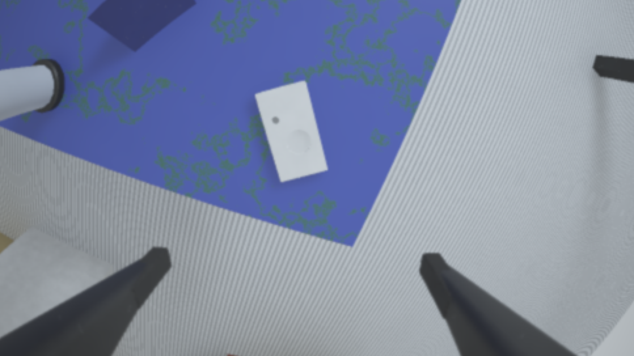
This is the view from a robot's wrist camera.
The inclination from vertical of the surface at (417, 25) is 90°.
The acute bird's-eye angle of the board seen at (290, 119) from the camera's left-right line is 76°.
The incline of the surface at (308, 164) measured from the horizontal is 0°.
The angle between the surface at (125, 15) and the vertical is 36°.
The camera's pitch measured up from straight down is 21°.
